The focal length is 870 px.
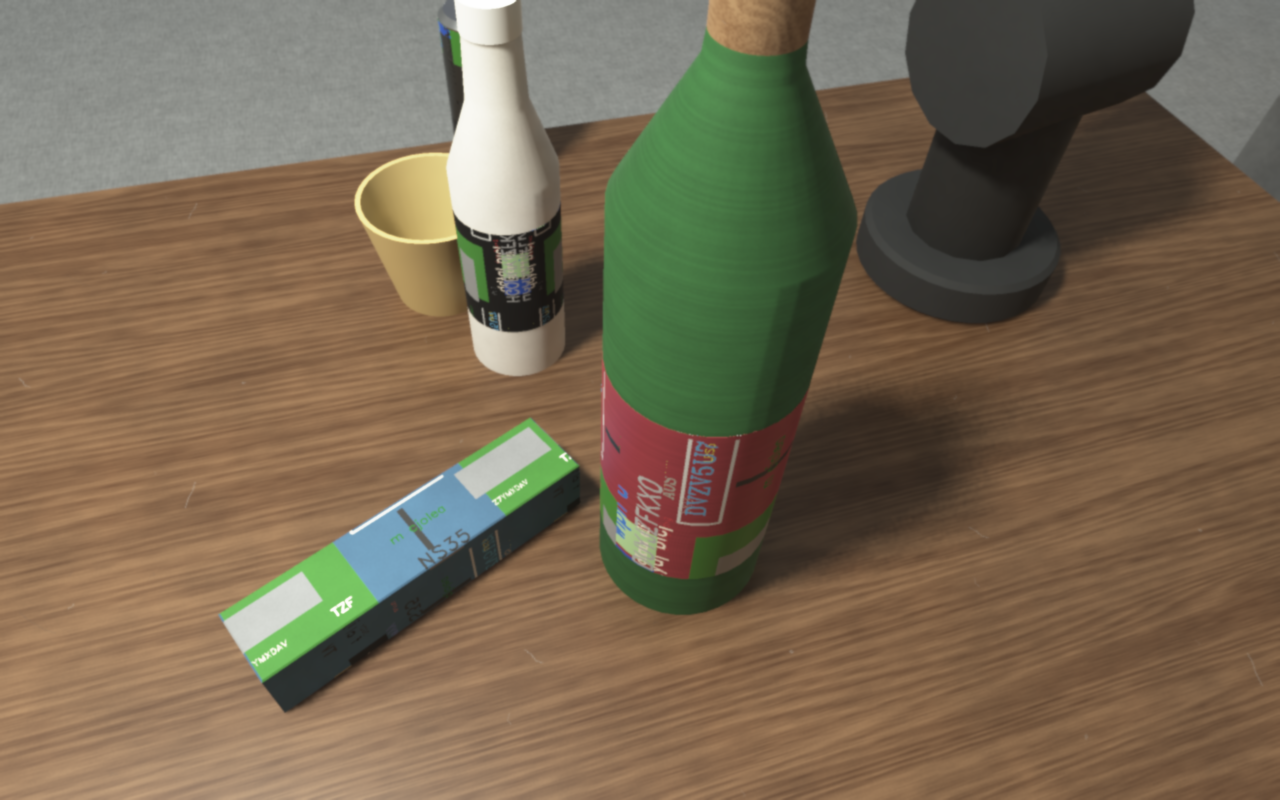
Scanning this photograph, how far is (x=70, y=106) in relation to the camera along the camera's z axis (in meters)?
1.937

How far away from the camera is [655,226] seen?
0.275 m

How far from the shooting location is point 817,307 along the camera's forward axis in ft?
0.972

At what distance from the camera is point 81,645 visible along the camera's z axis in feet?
1.408

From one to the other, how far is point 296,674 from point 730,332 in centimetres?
26.3

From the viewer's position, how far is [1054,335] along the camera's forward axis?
1.959 feet

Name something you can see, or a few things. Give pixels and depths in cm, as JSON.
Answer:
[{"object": "bottle", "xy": [716, 307], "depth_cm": 28.1}, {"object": "cup", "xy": [415, 214], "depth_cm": 59.3}]

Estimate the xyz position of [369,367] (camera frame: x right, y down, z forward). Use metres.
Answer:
(-0.172, -0.021, 0.552)

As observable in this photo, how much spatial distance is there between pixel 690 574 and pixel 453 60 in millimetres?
387

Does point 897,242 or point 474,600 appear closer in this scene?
point 474,600

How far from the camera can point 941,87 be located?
51.5cm

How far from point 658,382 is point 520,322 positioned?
216 millimetres

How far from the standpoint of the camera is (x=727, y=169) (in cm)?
26.0

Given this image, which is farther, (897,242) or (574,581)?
(897,242)

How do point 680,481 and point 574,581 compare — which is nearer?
point 680,481

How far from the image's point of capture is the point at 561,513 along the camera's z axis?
485 millimetres

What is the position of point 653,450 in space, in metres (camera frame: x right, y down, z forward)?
(0.005, 0.020, 0.350)

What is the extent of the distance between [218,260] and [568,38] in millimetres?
1816
